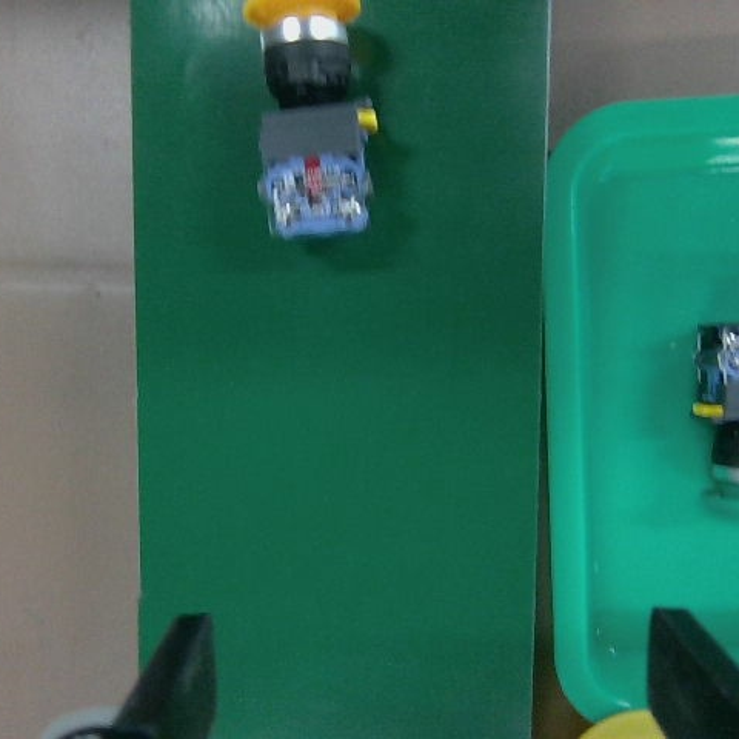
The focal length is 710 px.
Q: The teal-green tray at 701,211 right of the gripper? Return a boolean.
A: True
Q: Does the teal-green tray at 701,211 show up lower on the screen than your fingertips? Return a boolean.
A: False.
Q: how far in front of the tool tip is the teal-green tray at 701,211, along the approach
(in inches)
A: 6.4 in.
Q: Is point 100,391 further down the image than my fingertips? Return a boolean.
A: False.
